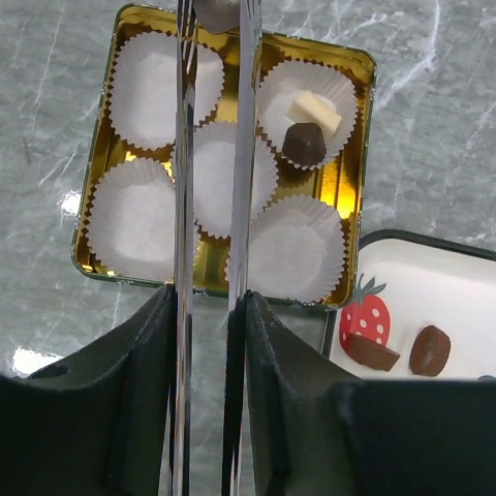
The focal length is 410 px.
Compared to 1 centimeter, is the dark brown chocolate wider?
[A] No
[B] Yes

[B]

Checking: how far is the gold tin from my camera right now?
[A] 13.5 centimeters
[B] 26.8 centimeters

[B]

